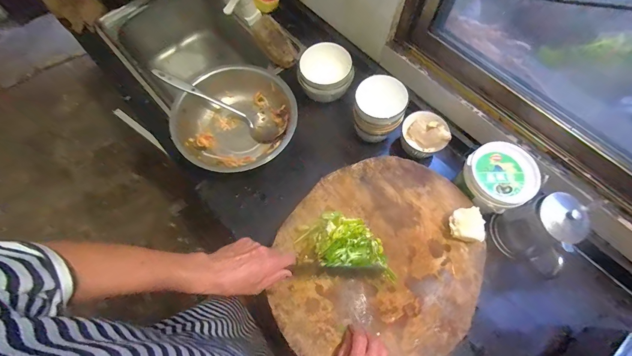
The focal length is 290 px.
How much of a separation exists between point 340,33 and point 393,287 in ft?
3.02

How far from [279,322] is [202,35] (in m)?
1.03

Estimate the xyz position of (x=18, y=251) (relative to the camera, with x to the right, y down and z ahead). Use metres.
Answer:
(-0.310, 0.076, 0.305)

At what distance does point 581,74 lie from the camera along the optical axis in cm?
70.2

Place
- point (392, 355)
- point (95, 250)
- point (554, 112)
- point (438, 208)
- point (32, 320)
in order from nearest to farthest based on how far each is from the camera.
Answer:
point (32, 320) < point (95, 250) < point (392, 355) < point (438, 208) < point (554, 112)

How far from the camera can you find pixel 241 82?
75.2 cm

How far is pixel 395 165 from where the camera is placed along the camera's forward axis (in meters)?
0.61

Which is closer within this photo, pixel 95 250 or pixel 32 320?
pixel 32 320

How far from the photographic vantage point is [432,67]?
69.1 centimetres

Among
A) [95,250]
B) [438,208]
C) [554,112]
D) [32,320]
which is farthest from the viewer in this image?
[554,112]

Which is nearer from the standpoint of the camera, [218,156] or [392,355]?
[392,355]

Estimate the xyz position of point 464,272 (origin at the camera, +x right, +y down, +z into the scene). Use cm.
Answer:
(27.2, 17.3, 53.6)

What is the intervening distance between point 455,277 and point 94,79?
89.6 cm

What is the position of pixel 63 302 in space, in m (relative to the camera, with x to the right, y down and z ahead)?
(-0.279, 0.137, 0.324)

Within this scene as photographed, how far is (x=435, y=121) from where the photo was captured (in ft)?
2.21

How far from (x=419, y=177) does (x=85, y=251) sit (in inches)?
21.96

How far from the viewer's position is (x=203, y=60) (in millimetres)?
1167

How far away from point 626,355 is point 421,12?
698mm

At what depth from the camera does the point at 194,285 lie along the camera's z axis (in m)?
0.39

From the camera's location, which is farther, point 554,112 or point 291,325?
point 554,112

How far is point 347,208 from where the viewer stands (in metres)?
0.58

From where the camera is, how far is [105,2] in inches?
33.13

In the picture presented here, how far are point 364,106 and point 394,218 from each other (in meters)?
0.24
